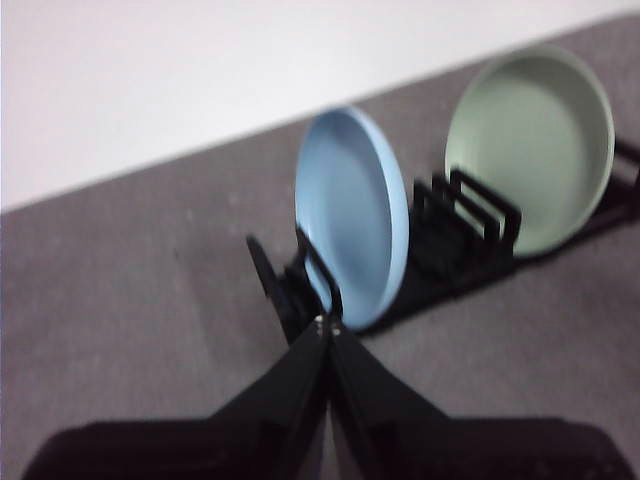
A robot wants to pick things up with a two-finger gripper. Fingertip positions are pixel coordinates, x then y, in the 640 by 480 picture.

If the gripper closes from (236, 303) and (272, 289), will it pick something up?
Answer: No

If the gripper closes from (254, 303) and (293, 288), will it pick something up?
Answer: Yes

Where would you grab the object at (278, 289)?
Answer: [[255, 300], [290, 286]]

